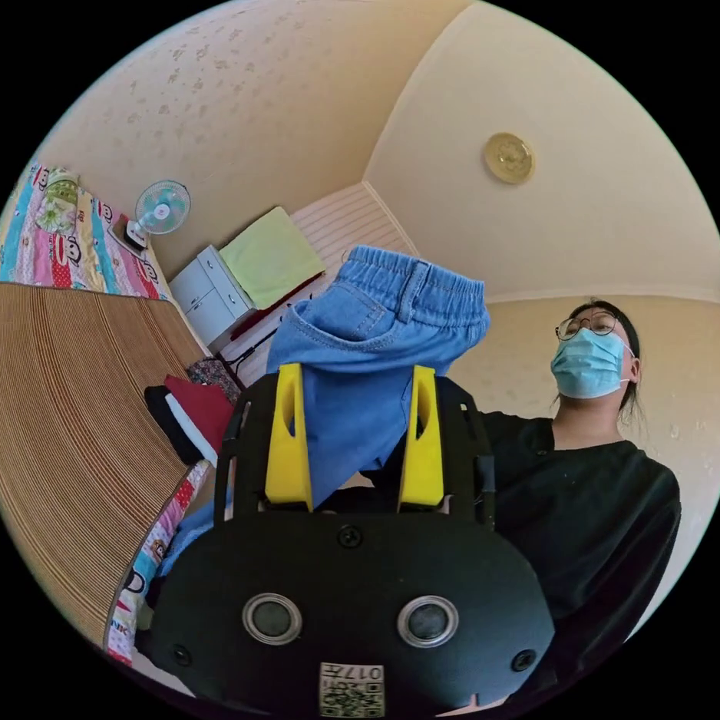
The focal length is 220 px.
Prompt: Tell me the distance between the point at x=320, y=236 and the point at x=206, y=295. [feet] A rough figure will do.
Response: 5ft.

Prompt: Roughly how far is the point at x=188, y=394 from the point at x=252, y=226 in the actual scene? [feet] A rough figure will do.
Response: 7ft.

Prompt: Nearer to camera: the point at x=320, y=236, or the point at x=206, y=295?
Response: The point at x=206, y=295.

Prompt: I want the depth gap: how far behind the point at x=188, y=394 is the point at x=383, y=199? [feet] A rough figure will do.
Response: 7ft.

